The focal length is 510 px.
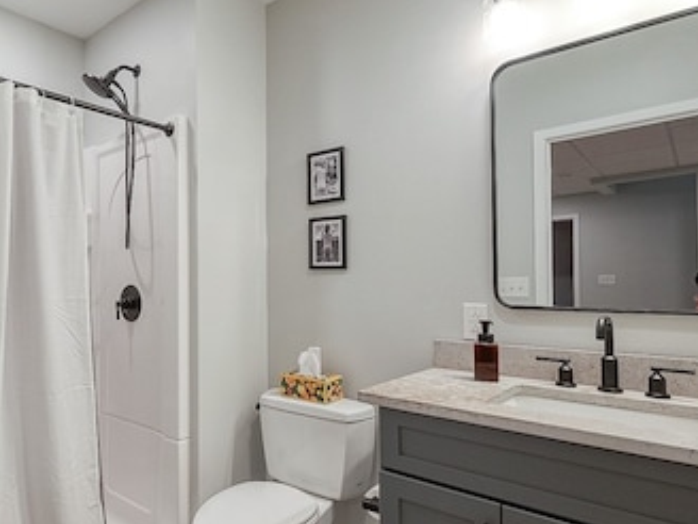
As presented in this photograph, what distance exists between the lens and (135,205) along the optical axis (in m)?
2.16

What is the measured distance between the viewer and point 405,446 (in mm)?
1469

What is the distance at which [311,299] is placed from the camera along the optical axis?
2.27 meters

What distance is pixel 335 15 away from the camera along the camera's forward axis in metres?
2.26

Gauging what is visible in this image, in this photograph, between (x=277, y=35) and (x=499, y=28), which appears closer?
(x=499, y=28)

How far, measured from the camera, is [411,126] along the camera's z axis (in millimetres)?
2084

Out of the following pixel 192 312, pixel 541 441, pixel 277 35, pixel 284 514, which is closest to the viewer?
pixel 541 441

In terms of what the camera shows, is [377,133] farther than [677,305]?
Yes

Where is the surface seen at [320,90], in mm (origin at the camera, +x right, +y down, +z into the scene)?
(-155, -753, 2278)

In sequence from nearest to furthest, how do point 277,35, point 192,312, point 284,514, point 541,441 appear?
point 541,441, point 284,514, point 192,312, point 277,35

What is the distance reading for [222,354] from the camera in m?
2.12

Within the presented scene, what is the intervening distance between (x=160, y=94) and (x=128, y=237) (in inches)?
26.2

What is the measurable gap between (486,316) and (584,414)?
1.46ft

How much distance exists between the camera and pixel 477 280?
1952 millimetres

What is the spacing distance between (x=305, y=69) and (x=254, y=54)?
280mm

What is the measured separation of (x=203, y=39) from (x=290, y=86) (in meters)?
0.46

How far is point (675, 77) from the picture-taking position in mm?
1726

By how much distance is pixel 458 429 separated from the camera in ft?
4.57

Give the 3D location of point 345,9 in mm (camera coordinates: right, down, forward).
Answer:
(-45, -1073, 2236)

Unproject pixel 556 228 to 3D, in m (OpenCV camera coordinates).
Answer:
(0.61, -0.10, 1.85)

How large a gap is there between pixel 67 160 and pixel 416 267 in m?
1.35

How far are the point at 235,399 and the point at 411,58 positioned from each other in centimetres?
157
